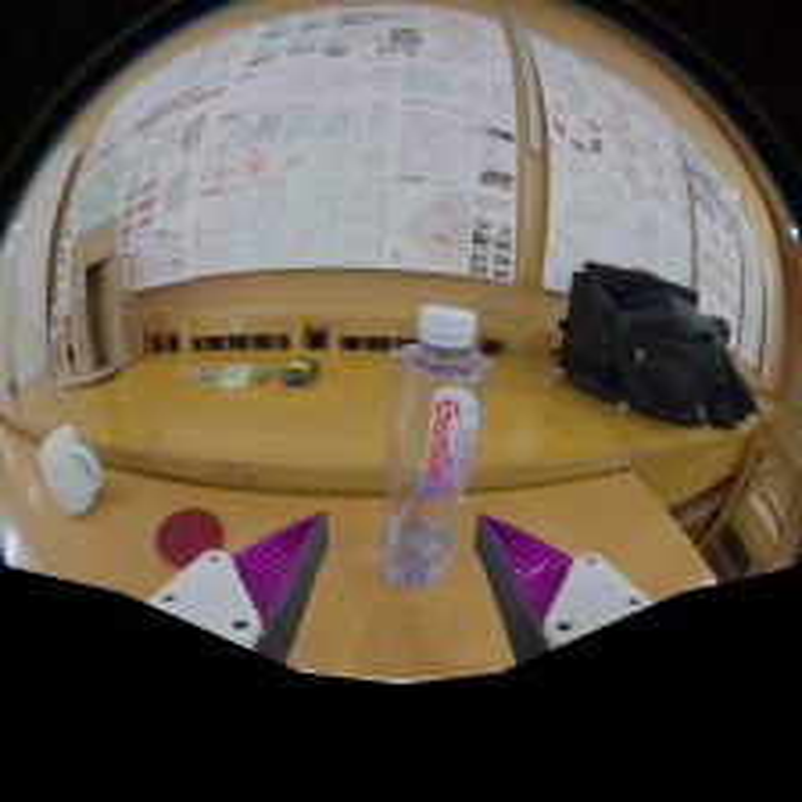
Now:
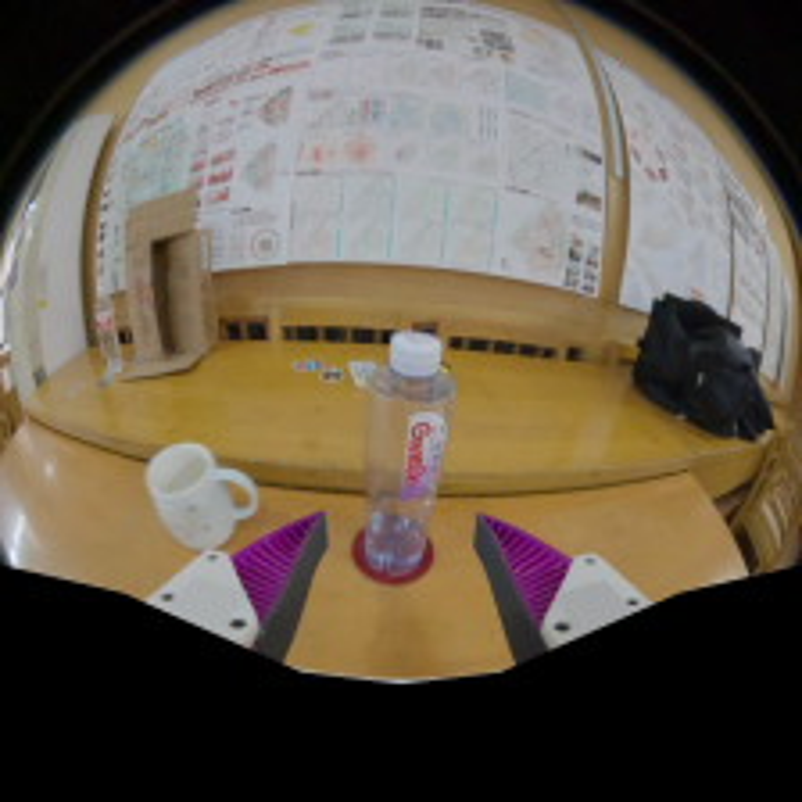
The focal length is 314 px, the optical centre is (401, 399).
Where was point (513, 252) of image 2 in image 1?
[406, 243]
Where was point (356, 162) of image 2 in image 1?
[251, 176]
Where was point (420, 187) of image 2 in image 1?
[308, 191]
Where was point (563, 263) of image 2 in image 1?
[467, 248]
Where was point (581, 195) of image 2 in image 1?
[487, 174]
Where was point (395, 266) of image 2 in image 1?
[286, 271]
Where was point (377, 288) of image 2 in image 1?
[271, 294]
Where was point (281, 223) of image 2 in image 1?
[188, 241]
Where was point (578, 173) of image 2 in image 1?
[482, 153]
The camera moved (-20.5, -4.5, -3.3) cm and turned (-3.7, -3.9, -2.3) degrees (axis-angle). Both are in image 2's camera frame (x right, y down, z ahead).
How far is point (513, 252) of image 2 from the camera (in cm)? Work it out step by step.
Same point in image 1: (406, 243)
Lens distortion: too large to triangulate
Estimated depth ~ 68.1 cm
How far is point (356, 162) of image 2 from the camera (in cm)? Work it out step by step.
Same point in image 1: (251, 176)
Lens distortion: too large to triangulate
Estimated depth ~ 57.4 cm
